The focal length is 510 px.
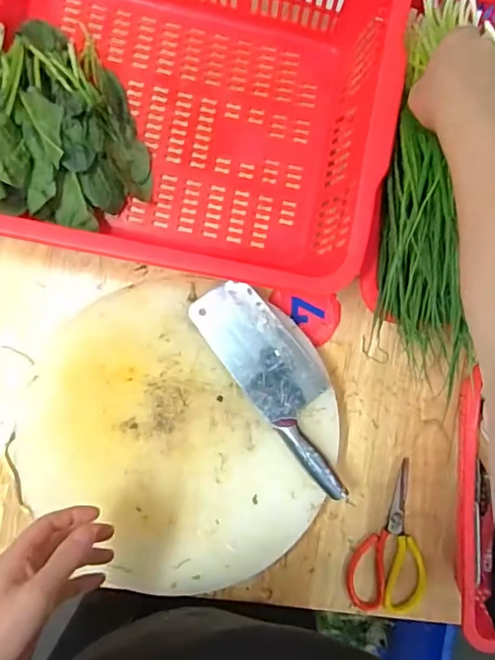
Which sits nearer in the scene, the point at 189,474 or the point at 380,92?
the point at 380,92

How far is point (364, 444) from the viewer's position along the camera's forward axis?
658 millimetres

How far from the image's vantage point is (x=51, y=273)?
0.66 metres

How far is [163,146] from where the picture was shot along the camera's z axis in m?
0.65

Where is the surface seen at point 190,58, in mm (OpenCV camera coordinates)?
(-69, -344, 662)

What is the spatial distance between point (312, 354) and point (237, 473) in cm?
16.8

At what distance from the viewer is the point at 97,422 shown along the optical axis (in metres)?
0.62

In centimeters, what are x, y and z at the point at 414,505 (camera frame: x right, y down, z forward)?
(22.8, 23.8, 66.9)

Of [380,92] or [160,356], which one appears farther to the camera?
[160,356]

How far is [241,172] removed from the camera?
657 mm

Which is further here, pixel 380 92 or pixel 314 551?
pixel 314 551

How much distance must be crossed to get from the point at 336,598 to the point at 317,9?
73.8 centimetres

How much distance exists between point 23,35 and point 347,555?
0.74m

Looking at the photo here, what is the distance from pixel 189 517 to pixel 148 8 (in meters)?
0.62

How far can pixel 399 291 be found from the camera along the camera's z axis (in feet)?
1.70

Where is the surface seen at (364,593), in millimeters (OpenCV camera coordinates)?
(155, 345, 653)

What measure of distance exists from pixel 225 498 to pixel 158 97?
1.649ft

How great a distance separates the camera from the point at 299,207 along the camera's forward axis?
2.139 ft

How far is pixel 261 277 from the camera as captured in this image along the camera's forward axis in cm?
66.6

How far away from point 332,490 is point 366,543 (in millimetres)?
119

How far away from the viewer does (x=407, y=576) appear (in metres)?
0.65
